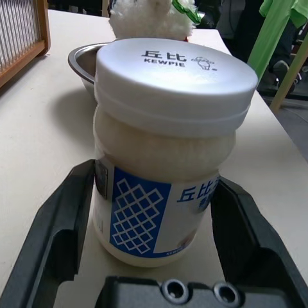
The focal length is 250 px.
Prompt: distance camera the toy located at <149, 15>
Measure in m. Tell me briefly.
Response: I'd estimate 0.205 meters.

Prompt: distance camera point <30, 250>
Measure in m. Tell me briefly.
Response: I'd estimate 0.061 meters.

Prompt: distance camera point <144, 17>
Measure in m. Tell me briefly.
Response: I'd estimate 0.205 meters.

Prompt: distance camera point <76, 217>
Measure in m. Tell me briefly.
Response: I'd estimate 0.074 meters.

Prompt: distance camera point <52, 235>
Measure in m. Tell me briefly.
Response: I'd estimate 0.066 meters.

